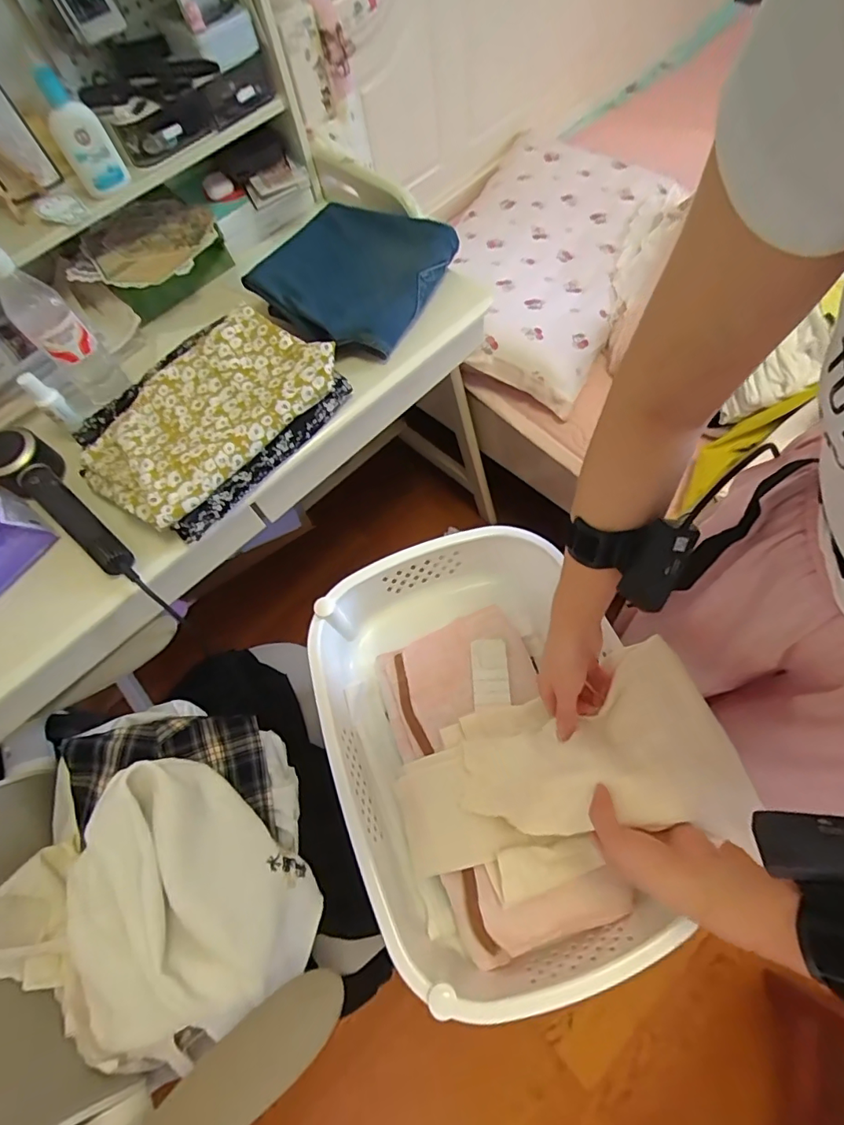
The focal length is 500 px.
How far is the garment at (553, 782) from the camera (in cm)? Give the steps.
Edges: (399, 807), (736, 751)
Real size ~ 33.2 cm
Size in pixels = sqrt((736 - 399)**2 + (807 - 751)**2) = 342 px
Distance from the camera = focal length * real size / size in pixels = 500 * 33.2 / 342 = 48.5 cm
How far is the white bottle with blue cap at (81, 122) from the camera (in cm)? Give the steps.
Edges: (36, 63), (114, 191)
Real size ~ 19.5 cm
Size in pixels = sqrt((114 - 36)**2 + (191 - 63)**2) = 150 px
Distance from the camera = focal length * real size / size in pixels = 500 * 19.5 / 150 = 65.0 cm
